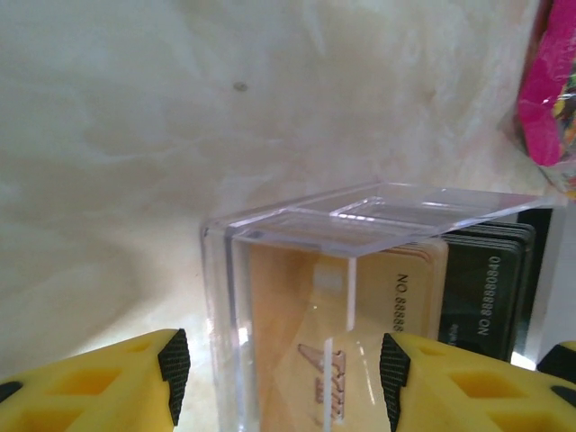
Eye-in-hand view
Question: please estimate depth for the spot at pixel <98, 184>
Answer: It's roughly 9.0 centimeters from the lens.

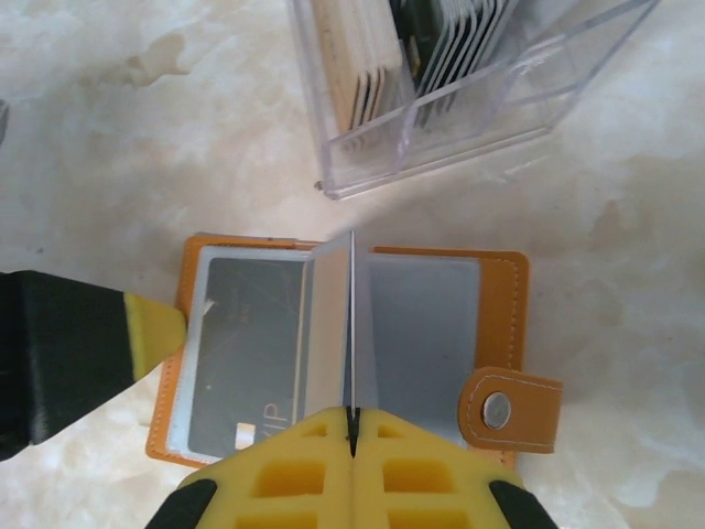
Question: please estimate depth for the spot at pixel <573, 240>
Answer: It's roughly 16.0 centimeters from the lens.

